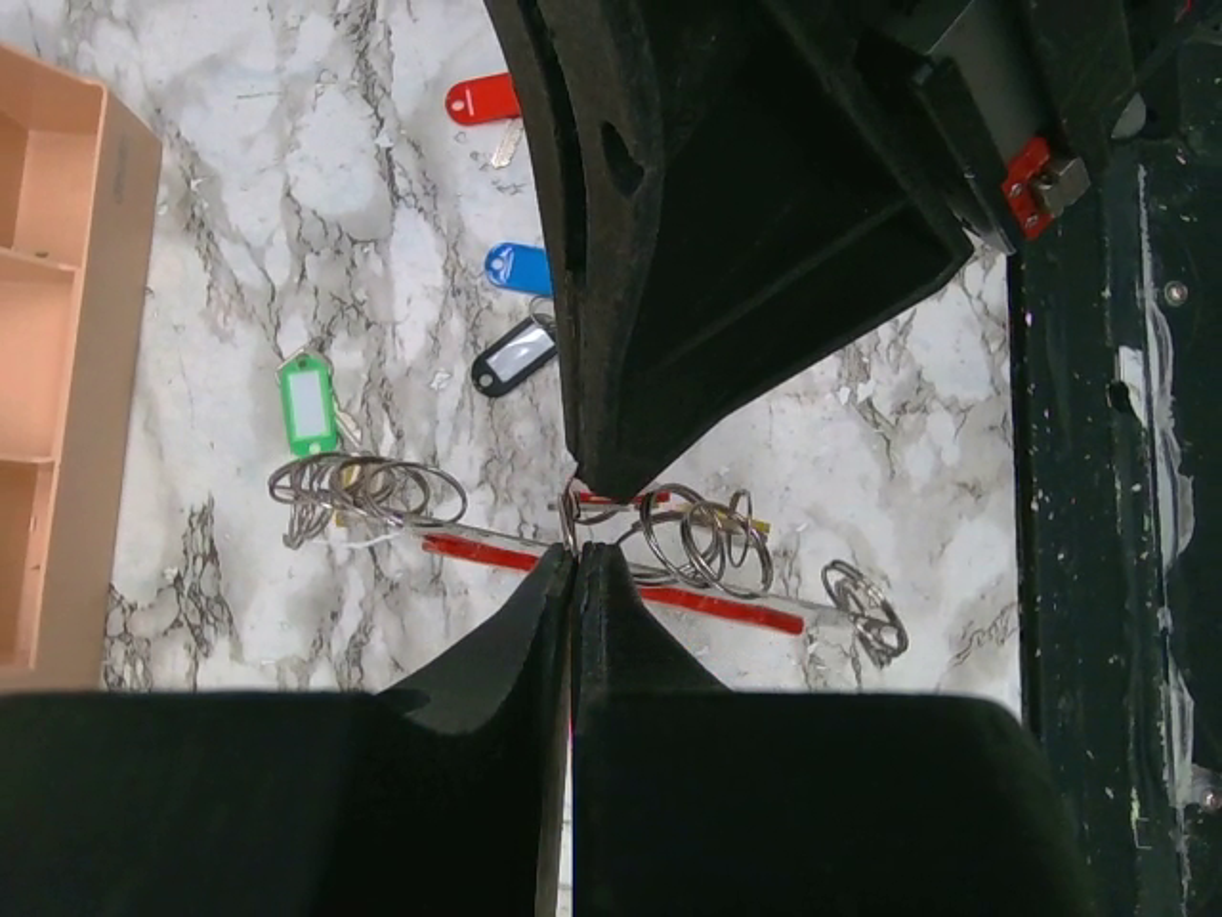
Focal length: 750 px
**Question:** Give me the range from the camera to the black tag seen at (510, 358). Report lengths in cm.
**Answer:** 34.8 centimeters

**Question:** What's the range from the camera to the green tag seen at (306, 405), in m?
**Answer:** 0.341 meters

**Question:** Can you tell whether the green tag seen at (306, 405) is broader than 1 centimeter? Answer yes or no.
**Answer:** Yes

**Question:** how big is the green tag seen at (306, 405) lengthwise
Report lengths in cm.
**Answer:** 4.6 centimeters

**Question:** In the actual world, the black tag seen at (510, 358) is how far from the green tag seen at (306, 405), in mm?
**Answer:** 96 millimeters

